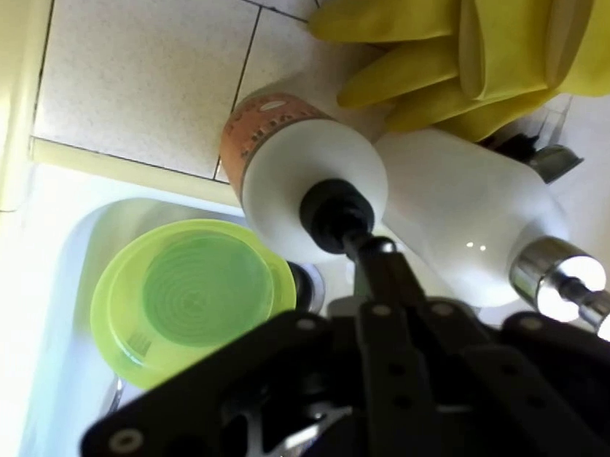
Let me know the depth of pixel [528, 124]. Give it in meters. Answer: 0.386 m
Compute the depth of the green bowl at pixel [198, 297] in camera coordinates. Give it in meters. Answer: 0.505 m
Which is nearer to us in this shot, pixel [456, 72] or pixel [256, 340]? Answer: pixel [256, 340]
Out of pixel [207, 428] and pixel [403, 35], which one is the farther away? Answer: pixel [403, 35]
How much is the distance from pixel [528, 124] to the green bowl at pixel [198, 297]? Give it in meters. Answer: 0.317 m
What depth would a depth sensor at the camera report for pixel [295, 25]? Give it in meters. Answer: 0.322 m
